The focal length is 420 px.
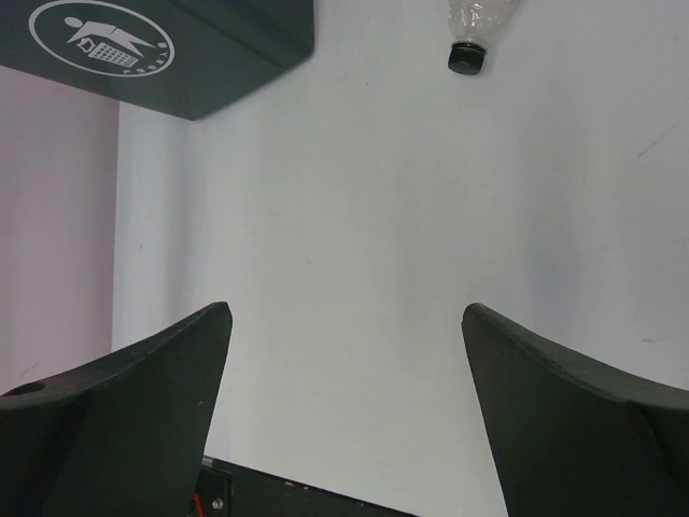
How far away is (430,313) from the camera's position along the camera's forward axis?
1.310ft

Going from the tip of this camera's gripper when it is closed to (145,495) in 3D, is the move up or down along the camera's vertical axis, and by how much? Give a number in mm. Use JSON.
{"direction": "down", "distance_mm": 33}

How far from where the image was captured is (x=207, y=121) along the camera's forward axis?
0.65 m

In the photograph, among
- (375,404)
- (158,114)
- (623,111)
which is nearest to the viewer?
(623,111)

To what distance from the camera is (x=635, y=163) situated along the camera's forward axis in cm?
30.6

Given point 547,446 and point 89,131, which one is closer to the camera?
point 547,446

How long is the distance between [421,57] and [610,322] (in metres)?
0.30

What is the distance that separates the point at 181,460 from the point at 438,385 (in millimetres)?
316

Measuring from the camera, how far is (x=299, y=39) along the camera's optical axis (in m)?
0.49

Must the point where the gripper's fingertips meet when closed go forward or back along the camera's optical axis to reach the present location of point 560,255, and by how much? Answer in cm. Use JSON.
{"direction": "forward", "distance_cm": 18.4}

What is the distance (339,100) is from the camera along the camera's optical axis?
486 mm

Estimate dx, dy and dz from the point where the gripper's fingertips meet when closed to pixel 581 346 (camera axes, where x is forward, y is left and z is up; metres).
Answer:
(0.170, -0.179, -0.048)

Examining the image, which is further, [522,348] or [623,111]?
[623,111]

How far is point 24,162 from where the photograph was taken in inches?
29.24

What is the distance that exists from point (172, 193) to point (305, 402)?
0.42 metres

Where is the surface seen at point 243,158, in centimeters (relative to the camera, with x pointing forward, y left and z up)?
(58.7, 14.7, 14.3)

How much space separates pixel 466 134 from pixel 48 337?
783mm

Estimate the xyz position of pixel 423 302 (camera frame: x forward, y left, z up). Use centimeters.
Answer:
(40.4, -7.1, -3.9)

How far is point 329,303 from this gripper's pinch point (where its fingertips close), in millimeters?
328

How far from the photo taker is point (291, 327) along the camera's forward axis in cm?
51.0

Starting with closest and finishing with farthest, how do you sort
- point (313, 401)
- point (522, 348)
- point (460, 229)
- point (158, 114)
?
point (522, 348) → point (460, 229) → point (313, 401) → point (158, 114)

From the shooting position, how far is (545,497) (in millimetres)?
88

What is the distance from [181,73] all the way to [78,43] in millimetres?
108

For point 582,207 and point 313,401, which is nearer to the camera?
point 582,207

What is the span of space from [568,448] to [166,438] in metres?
0.09

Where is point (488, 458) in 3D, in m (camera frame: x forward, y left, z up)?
(0.357, -0.119, -0.168)

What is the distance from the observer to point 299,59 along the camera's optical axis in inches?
20.36
